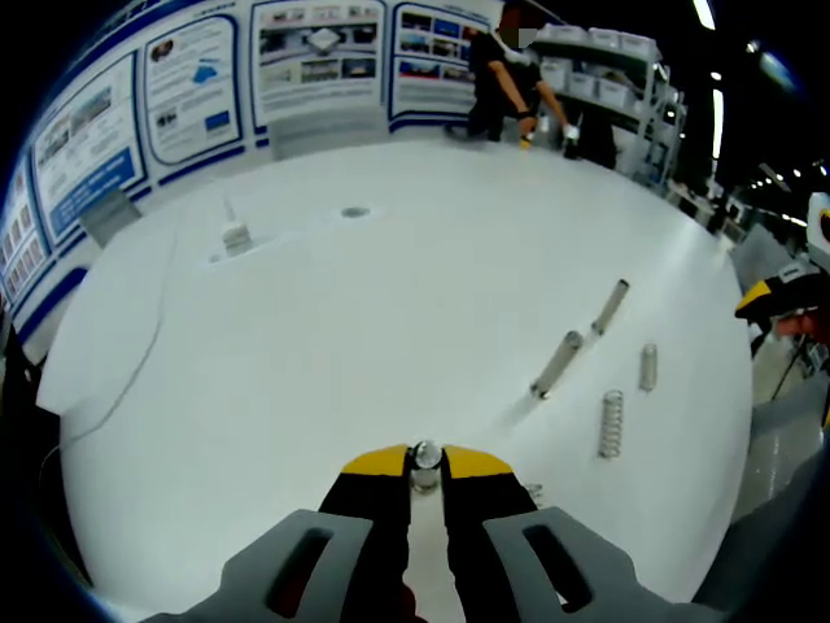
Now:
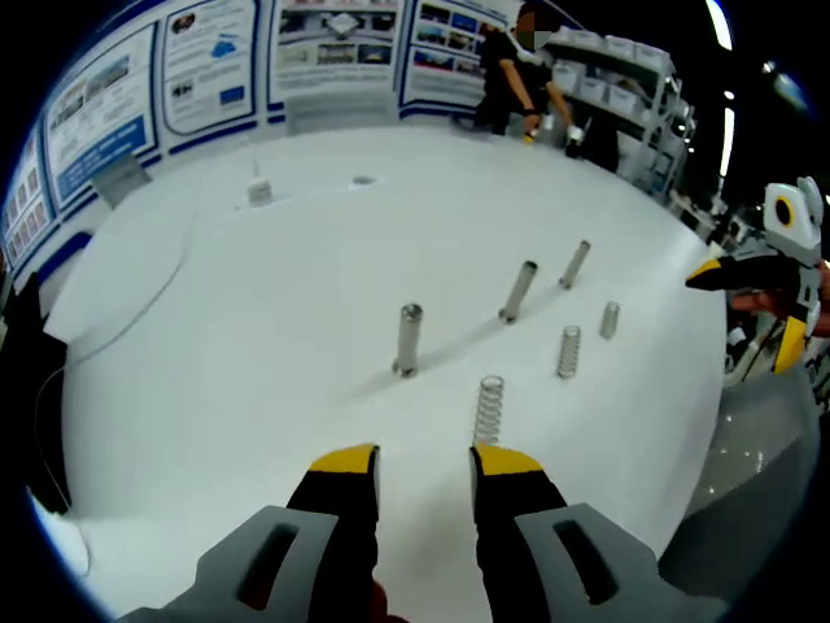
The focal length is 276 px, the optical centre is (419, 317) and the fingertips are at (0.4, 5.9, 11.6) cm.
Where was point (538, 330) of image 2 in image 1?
[575, 399]
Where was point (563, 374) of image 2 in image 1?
[606, 453]
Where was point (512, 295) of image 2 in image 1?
[547, 370]
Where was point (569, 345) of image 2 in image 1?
[611, 414]
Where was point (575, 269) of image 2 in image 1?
[610, 312]
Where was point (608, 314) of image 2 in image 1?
[646, 360]
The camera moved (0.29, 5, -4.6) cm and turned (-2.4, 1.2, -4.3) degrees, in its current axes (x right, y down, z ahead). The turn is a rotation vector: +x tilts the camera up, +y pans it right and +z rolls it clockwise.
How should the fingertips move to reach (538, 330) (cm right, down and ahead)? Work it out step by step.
Same point in image 1: (575, 399)
Lens distortion: too large to triangulate
Depth ≈ 22.6 cm
Right of the camera ≈ 10.5 cm
Down from the camera ≈ 1.1 cm
From the fingertips = (right, down, depth) − fingertips = (10.5, 1.1, 22.6) − (0.4, 5.9, 11.6) = (10.1, -4.8, 11.0) cm
Between the fingers? no
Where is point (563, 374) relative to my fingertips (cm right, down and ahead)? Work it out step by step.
Same point in image 1: (606, 453)
Lens distortion: too large to triangulate
Depth ≈ 19.2 cm
Right of the camera ≈ 11.3 cm
Down from the camera ≈ 4.4 cm
From the fingertips = (right, down, depth) − fingertips = (11.3, 4.4, 19.2) − (0.4, 5.9, 11.6) = (10.9, -1.5, 7.6) cm
Between the fingers? no
